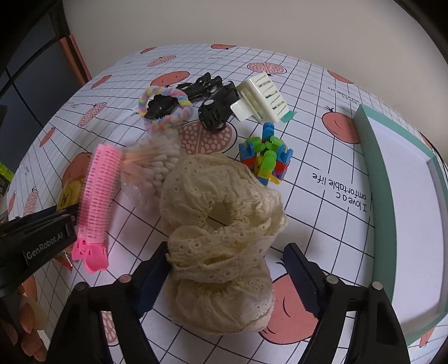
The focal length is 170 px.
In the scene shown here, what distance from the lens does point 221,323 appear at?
74mm

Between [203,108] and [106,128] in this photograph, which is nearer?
[203,108]

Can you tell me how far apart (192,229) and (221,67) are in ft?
0.975

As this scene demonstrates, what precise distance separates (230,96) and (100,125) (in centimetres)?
20.6

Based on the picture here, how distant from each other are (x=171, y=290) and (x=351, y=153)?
21.7cm

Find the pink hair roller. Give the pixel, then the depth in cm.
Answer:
[98,191], 10.6 cm

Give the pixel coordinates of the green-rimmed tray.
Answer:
(397, 196)

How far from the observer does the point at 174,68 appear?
25.9 centimetres

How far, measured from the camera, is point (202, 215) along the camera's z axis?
0.095 metres

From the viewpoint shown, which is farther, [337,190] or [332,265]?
[337,190]

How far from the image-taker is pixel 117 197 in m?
0.144

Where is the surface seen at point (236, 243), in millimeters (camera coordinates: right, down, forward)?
(5, 23, 84)

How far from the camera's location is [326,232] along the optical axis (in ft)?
0.400

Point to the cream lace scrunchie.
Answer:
[221,241]

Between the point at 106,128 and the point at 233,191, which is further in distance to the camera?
the point at 106,128

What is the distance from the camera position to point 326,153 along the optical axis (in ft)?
0.508

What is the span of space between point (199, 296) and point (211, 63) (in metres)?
0.359

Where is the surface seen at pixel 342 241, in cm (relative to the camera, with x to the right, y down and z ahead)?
(9.7, 3.7, 11.8)

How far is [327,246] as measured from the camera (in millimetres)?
117

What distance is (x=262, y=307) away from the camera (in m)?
0.077
